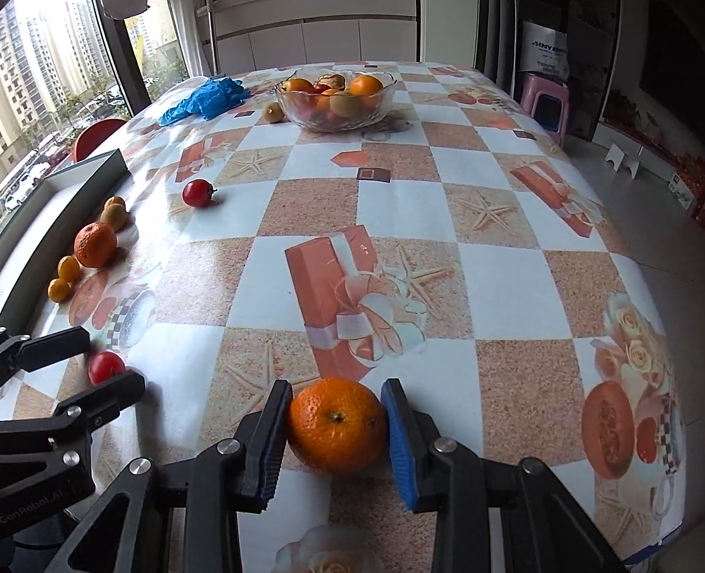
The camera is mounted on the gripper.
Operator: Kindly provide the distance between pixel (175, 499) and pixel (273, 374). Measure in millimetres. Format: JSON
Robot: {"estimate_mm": 79}
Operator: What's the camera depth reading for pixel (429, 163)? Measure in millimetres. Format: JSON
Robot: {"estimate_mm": 234}
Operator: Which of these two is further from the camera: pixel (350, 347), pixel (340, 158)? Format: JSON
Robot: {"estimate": "pixel (340, 158)"}
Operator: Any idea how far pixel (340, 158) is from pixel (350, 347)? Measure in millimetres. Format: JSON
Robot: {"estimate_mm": 173}
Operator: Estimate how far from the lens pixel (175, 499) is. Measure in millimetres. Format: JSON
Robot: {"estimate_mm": 54}
